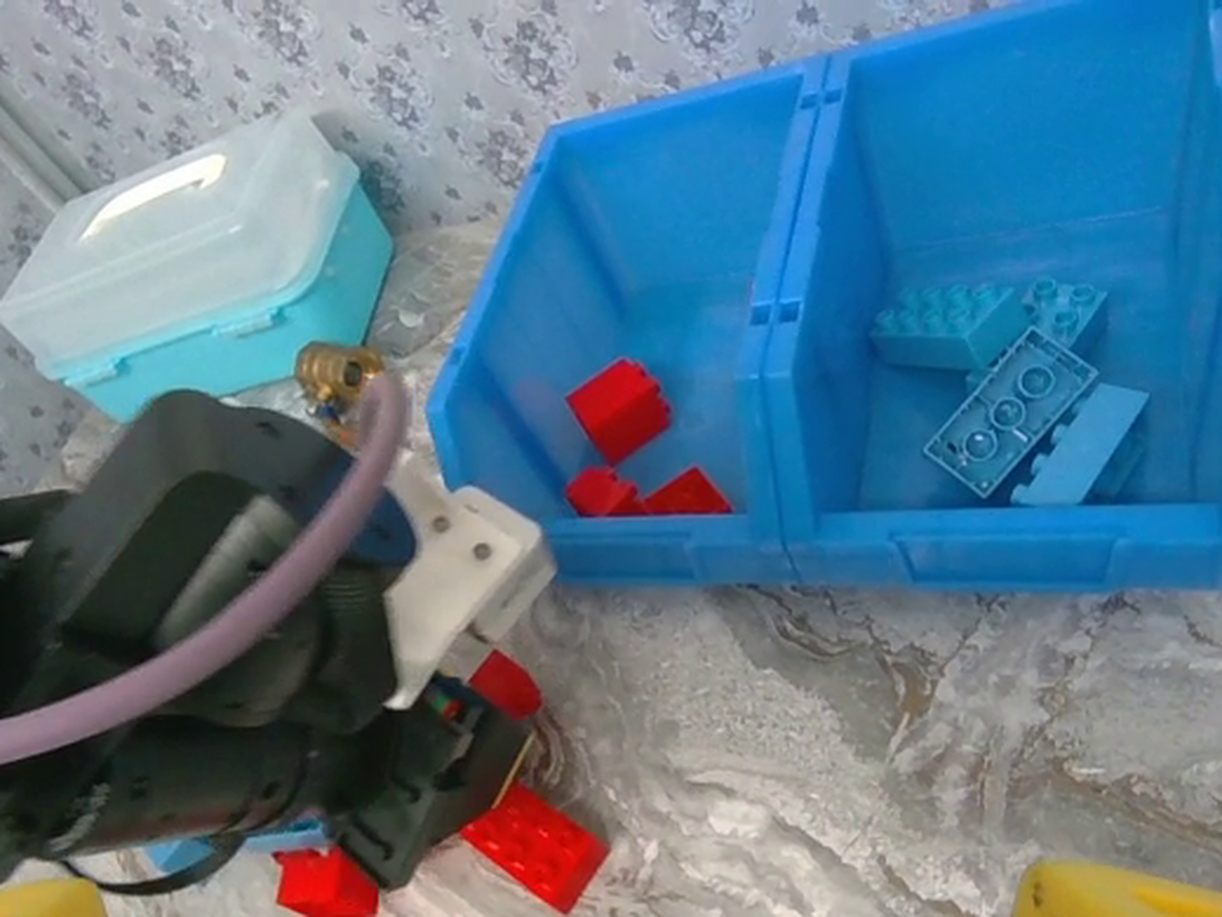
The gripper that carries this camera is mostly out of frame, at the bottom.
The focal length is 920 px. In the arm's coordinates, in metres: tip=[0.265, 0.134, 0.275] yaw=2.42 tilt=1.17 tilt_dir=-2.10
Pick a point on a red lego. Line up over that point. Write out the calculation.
Red lego: at (525, 835)
Going straight down, the gripper lands: below the image
Error right in the image: about -0.121 m
Error up in the image: about 0.121 m
Image right, in the arm's axes = (cos(yaw), sin(yaw)) = (cos(2.42), sin(2.42)) = (-0.751, 0.661)
Image up, in the arm's axes = (-sin(yaw), cos(yaw)) = (-0.661, -0.751)
Move = error right * image right + error up * image up = -0.121 * (-0.751, 0.661) + 0.121 * (-0.661, -0.751) = (0.011, -0.171) m
Goal = tip + move = (0.265, 0.134) + (0.011, -0.171) = (0.276, -0.037) m
Distance to move = sqrt(0.011^2 + (-0.171)^2) = 0.171 m
Lined up before the move (within 0.02 m)? 0.171 >= 0.02, so no
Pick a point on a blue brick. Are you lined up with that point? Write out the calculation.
Blue brick: at (1042, 377)
Going straight down, the gripper lands: below the image
Error right in the image: about 0.122 m
Error up in the image: about 0.262 m
Image right, in the arm's axes = (cos(yaw), sin(yaw)) = (cos(2.42), sin(2.42)) = (-0.751, 0.661)
Image up, in the arm's axes = (-sin(yaw), cos(yaw)) = (-0.661, -0.751)
Move = error right * image right + error up * image up = 0.122 * (-0.751, 0.661) + 0.262 * (-0.661, -0.751) = (-0.265, -0.116) m
Goal = tip + move = (0.265, 0.134) + (-0.265, -0.116) = (0.000, 0.018) m
Distance to move = sqrt((-0.265)^2 + (-0.116)^2) = 0.289 m
Lined up (within 0.02 m)? 0.289 >= 0.02, so no
